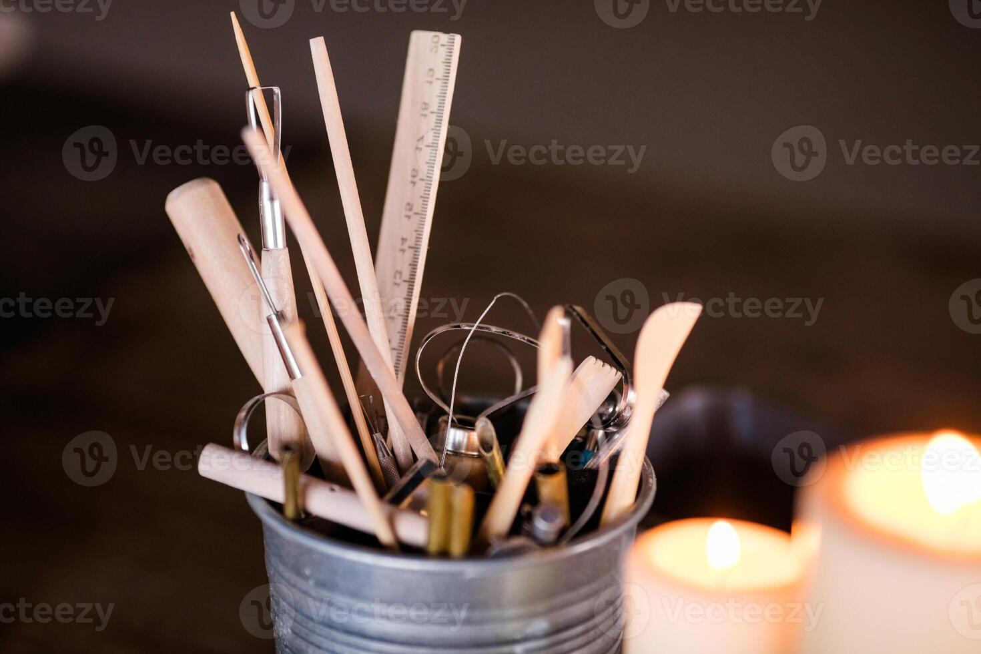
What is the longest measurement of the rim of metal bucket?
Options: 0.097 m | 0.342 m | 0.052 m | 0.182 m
0.097 m

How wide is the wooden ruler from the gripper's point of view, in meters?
0.016 m

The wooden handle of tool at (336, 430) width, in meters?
0.009 m

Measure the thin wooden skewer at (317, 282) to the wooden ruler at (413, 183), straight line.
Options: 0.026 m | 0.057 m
0.057 m

